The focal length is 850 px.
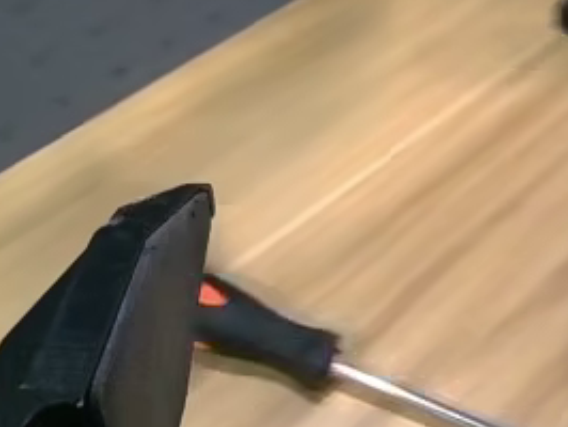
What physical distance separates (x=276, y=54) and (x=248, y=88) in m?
0.023

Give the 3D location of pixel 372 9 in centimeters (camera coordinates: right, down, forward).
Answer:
(4.1, -9.5, 38.6)

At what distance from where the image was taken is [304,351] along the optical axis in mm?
273

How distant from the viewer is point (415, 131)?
34.0cm

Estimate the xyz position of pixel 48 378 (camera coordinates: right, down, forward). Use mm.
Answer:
(-23, 16, 86)

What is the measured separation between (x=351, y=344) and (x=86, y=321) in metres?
0.201

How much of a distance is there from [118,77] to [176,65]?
0.028 m

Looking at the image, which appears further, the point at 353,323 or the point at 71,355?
the point at 353,323

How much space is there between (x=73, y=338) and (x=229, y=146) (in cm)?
25.6

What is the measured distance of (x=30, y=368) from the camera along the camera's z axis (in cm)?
8.8

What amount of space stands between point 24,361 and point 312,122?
0.874 ft

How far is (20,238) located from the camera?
0.325 m

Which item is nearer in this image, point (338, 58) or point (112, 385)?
point (112, 385)

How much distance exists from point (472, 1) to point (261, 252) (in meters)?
0.165

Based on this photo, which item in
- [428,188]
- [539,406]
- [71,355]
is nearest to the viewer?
[71,355]

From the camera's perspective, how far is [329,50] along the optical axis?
37.2 cm

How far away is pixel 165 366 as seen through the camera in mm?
108

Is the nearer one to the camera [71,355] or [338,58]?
[71,355]

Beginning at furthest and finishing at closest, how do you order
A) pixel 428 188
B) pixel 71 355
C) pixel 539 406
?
1. pixel 428 188
2. pixel 539 406
3. pixel 71 355

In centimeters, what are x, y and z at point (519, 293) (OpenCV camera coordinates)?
(8.3, 2.8, 29.1)

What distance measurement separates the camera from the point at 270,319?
0.913 feet

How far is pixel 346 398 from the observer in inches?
10.86

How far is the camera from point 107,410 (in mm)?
88
